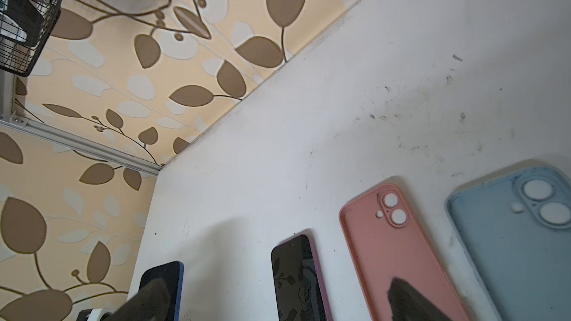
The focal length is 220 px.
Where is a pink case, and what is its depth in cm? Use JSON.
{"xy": [391, 250], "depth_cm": 22.1}
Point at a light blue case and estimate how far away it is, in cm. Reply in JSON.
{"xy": [529, 255], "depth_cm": 16.0}
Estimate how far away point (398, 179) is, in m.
0.240
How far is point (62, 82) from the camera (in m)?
0.551
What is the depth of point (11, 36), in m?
0.294
